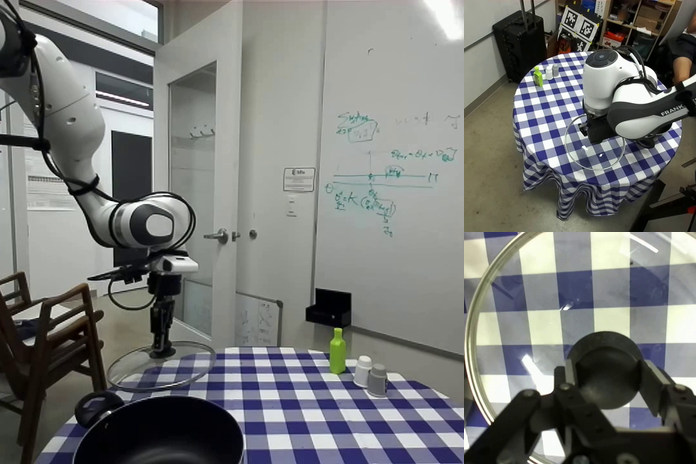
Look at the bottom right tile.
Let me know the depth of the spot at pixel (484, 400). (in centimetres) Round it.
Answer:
22 cm
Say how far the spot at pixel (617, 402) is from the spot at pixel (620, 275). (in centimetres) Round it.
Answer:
15 cm
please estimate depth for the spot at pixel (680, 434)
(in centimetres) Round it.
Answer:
9 cm
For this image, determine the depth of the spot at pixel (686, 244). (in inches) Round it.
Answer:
10 in
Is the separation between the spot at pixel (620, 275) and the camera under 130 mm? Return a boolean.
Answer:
false
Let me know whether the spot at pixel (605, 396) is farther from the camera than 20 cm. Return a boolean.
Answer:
false
